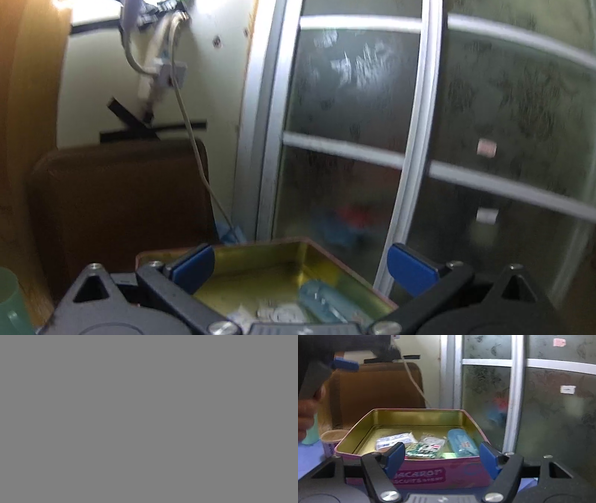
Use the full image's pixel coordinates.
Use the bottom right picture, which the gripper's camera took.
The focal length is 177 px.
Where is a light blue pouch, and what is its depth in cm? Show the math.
Pixel: (461, 442)
Edge pixels: (451, 449), (471, 439)
Size in pixels = √((471 - 451)² + (449 - 439)²) = 22 px
True size ≈ 5.5 cm
Distance from the camera = focal length · true size / size in pixels = 177 · 5.5 / 22 = 44.2 cm
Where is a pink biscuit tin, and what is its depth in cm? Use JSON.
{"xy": [470, 473], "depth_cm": 28.7}
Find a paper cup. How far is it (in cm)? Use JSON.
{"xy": [331, 441], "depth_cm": 33.0}
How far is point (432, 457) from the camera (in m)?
0.32
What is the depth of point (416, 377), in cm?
68.0
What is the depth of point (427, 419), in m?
0.57
